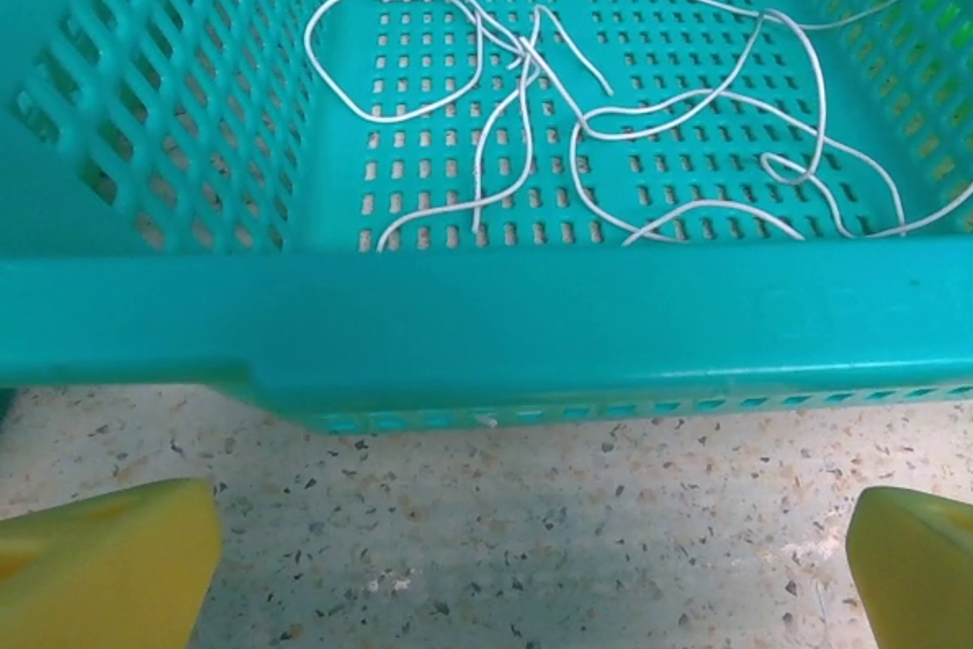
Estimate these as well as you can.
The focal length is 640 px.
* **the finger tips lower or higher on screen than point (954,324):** lower
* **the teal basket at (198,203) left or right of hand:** left
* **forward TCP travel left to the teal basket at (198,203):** 7 centimetres
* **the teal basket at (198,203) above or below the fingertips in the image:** above
